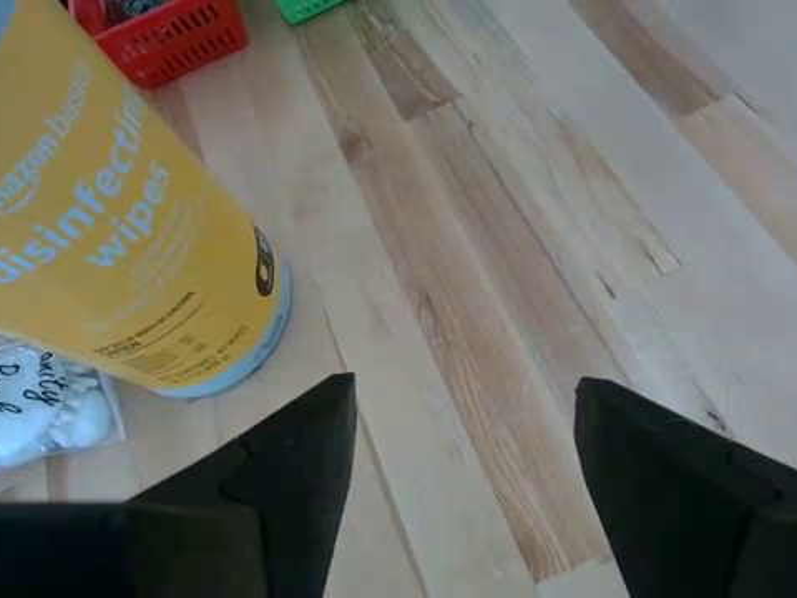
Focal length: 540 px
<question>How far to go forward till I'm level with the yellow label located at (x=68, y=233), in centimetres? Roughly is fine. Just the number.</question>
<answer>7</answer>
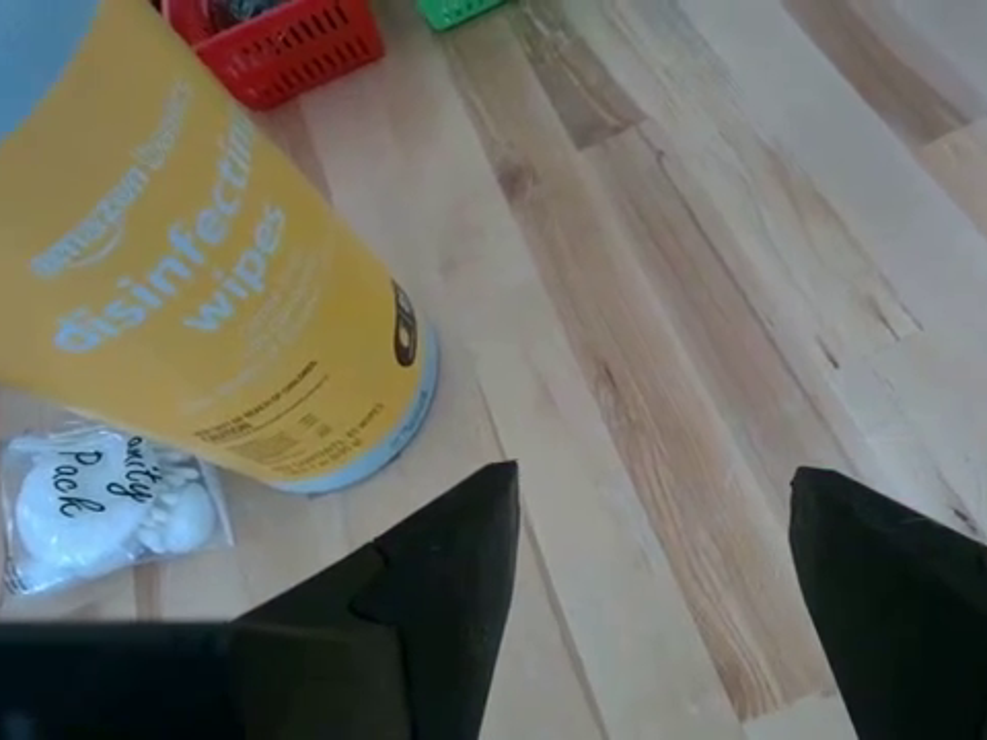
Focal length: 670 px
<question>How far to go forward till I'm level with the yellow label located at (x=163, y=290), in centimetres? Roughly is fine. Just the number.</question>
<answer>7</answer>
